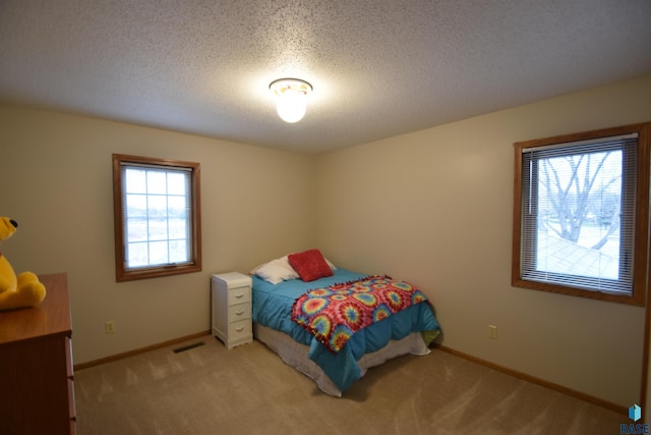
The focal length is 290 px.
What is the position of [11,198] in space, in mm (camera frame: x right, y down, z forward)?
(-2596, -160, 2373)

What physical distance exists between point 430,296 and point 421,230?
0.72m

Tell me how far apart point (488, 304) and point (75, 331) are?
384 cm

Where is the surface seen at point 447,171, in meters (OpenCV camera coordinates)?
(1.24, -0.47, 2.94)

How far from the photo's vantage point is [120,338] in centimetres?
285

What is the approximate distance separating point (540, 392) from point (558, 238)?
4.05ft

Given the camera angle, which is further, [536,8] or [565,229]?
[565,229]

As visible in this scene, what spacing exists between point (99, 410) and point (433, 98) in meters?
3.43

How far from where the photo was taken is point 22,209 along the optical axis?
241cm

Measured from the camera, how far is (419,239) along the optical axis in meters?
3.17

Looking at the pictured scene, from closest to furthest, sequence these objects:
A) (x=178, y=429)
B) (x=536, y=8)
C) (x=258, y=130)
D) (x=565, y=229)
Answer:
(x=536, y=8) < (x=178, y=429) < (x=565, y=229) < (x=258, y=130)

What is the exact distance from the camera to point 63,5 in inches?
48.8

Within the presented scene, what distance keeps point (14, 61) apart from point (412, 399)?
11.3 feet

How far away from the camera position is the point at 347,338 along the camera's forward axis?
2.24 metres

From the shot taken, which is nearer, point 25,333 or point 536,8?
point 25,333

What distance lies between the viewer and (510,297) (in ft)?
8.37

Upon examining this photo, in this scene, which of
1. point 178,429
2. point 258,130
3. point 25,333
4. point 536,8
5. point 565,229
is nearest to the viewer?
point 25,333

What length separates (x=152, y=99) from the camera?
226 centimetres

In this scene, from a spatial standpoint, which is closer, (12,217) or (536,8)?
(536,8)

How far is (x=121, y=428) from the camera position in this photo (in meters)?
1.91

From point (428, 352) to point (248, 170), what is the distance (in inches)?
118

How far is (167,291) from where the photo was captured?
314cm

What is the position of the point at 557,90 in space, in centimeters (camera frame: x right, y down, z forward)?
(173, -95, 214)
